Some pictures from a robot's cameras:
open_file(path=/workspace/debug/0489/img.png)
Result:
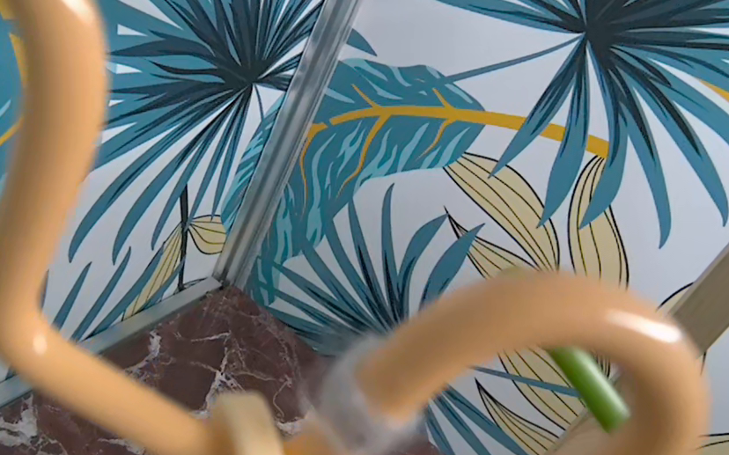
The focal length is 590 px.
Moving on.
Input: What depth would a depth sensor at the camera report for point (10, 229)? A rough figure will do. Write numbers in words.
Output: Five centimetres.
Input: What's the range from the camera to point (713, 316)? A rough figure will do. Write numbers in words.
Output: Thirty-five centimetres.
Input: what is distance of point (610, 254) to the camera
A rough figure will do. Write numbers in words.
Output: Sixty-nine centimetres.
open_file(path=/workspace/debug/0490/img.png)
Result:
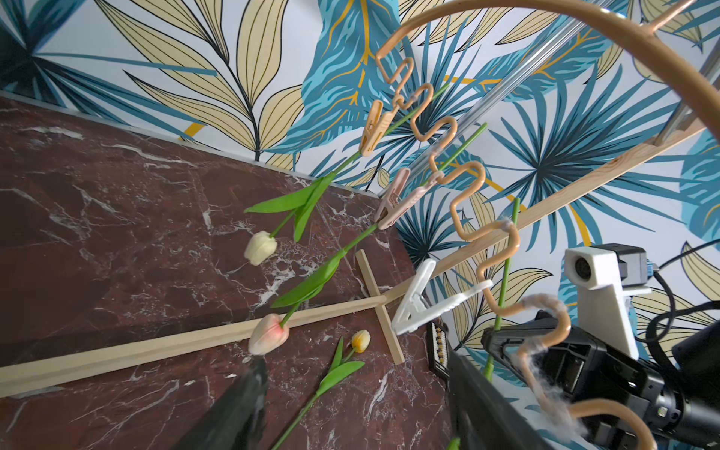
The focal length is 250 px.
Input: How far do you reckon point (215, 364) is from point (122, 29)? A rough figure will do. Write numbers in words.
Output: Forty-six centimetres.
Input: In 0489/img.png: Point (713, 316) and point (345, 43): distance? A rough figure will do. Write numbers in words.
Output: Fifty-one centimetres.
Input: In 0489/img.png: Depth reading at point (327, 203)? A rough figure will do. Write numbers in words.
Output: Seventy-nine centimetres.
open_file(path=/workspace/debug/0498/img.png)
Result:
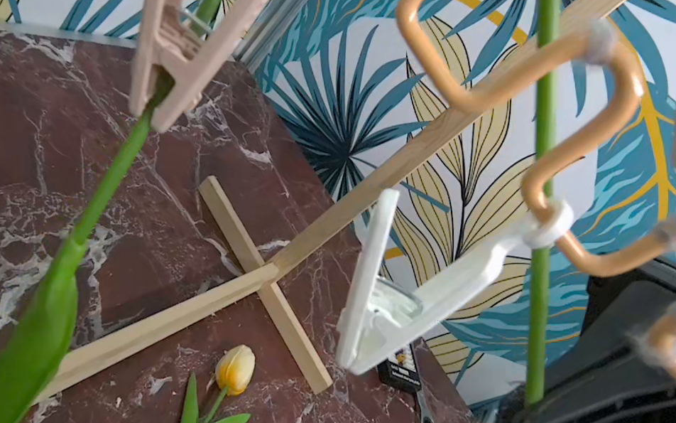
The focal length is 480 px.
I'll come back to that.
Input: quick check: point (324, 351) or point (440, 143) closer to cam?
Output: Point (440, 143).
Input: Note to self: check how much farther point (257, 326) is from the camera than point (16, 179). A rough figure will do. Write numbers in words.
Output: Thirteen centimetres.
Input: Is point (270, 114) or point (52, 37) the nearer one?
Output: Point (52, 37).
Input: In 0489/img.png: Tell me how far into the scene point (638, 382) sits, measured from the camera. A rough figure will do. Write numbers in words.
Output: Seven centimetres.
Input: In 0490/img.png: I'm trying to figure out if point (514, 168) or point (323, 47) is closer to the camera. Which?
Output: Point (323, 47).
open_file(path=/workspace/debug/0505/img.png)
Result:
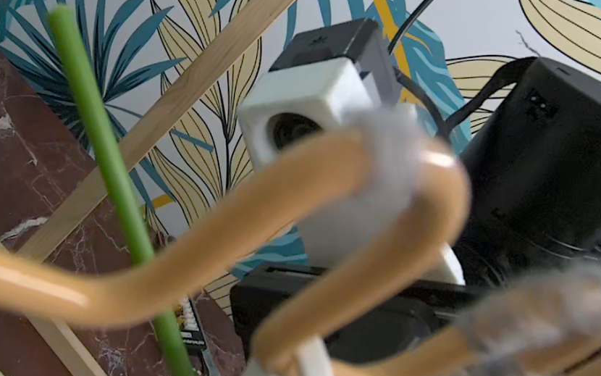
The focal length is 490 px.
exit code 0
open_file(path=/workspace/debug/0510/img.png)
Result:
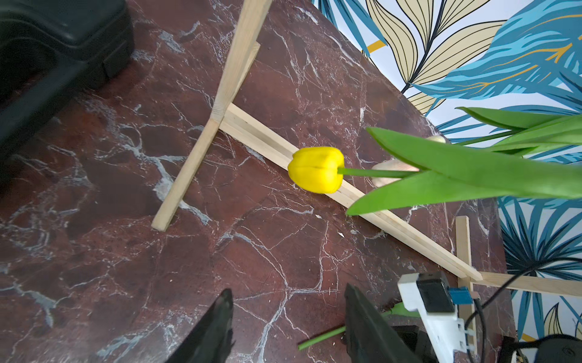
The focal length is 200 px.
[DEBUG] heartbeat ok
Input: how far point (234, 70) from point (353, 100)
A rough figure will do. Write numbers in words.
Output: Thirty-two centimetres.
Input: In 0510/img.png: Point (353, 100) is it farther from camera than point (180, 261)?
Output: Yes.
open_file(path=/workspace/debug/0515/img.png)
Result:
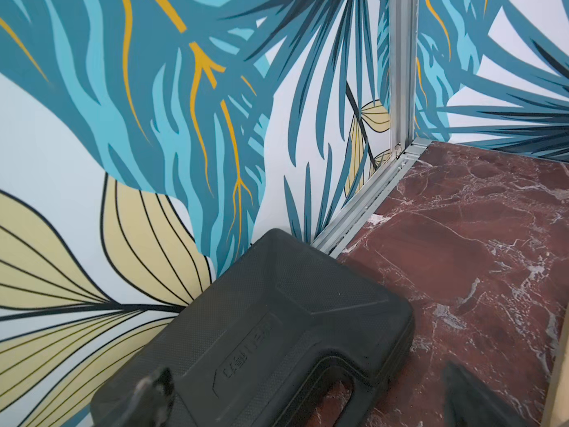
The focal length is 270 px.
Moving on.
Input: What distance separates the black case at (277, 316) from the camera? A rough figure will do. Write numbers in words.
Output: Twenty-five centimetres.
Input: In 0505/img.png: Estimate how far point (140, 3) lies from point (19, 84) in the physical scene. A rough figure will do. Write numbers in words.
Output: Twenty-two centimetres.
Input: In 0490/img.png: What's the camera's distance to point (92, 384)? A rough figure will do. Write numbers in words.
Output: Twenty-seven centimetres.
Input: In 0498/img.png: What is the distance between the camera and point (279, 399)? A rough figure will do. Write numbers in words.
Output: Fifty-one centimetres.
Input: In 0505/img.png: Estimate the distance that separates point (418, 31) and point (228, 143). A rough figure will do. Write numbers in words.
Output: Twenty-nine centimetres.
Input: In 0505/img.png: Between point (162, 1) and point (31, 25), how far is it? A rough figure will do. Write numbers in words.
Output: Twenty-four centimetres.
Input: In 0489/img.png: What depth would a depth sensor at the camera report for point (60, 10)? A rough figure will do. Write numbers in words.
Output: Five centimetres.
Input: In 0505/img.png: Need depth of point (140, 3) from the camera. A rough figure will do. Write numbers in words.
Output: Sixty-eight centimetres.
